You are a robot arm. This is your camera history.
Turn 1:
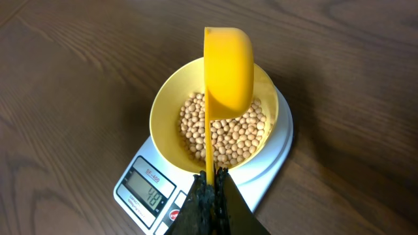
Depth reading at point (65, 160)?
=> 32.8 centimetres
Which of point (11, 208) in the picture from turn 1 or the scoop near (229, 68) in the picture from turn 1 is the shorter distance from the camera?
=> the scoop near (229, 68) in the picture from turn 1
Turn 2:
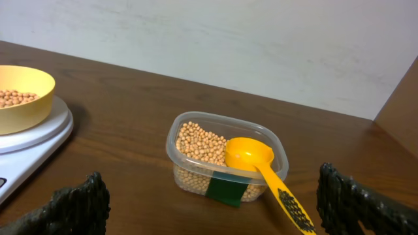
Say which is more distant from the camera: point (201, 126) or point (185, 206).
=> point (201, 126)
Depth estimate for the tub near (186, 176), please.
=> 26.7 centimetres
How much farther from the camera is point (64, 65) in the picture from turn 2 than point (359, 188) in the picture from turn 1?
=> 33.2 centimetres
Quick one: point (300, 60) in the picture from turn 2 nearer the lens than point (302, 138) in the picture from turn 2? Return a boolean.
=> false
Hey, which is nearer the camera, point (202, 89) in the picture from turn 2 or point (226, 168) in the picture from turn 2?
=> point (226, 168) in the picture from turn 2
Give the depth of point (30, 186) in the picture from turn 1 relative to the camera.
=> 32.8 centimetres
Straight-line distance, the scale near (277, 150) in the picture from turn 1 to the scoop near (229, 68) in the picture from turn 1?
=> 10.6 centimetres
